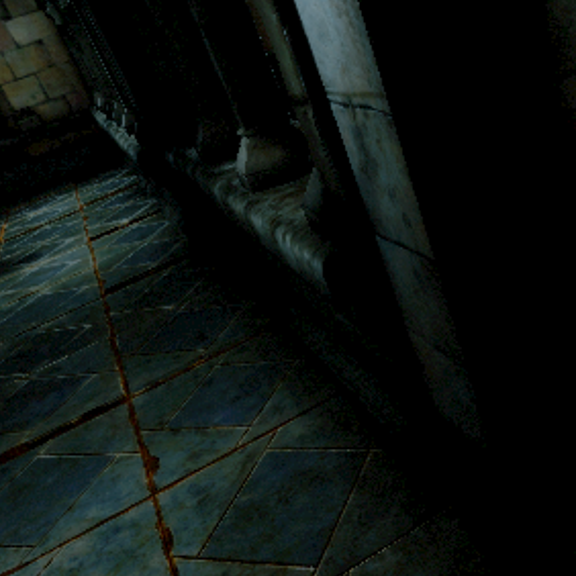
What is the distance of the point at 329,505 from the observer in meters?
2.29

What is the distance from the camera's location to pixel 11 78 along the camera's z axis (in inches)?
420

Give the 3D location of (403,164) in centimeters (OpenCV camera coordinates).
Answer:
(27, -27, 149)

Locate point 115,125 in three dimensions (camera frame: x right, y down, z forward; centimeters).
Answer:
(-166, -158, 738)

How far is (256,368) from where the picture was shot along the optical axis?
3.44 m

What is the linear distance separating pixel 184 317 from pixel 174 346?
38 centimetres

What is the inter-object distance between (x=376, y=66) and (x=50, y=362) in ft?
12.3

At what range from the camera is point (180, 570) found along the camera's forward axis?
90.9 inches

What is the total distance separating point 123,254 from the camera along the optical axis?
6.20 meters

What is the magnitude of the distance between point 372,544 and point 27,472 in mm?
2019

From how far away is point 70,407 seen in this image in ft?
12.4

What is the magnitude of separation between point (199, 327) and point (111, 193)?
5374 mm

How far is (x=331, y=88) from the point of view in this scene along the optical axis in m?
1.71

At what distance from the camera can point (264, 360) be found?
11.4ft

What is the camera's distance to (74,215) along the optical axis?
8.88m

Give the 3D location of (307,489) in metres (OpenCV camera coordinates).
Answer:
(0.08, 0.77, 2.42)
